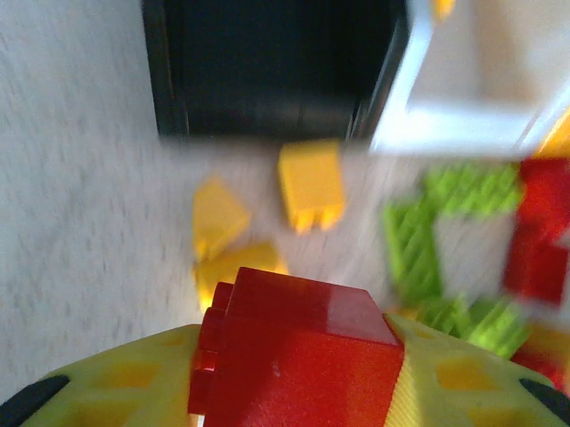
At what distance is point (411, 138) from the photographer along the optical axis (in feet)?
0.68

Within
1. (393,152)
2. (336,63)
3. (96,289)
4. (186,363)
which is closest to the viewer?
(186,363)

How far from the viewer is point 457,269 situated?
0.801 ft

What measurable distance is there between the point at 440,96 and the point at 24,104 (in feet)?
0.88

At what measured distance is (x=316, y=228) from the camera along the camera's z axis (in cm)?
22.4

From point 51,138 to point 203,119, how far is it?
3.69 inches

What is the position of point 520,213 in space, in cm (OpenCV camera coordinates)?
(17.2, 0.1, 25.1)

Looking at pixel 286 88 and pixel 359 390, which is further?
pixel 286 88

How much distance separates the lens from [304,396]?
0.224 feet

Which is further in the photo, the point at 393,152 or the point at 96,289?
the point at 393,152

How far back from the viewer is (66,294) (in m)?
0.19

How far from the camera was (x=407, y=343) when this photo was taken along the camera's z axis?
74mm

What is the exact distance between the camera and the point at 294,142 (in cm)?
19.7

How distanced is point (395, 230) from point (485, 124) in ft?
0.28

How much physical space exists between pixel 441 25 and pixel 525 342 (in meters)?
0.24

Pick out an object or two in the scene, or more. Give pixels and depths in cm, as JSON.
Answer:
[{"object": "held lego", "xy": [303, 338], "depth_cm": 6.7}]

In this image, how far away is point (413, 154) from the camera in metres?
0.25

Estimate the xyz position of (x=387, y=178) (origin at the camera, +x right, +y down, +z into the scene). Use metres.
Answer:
(0.071, -0.024, 0.239)
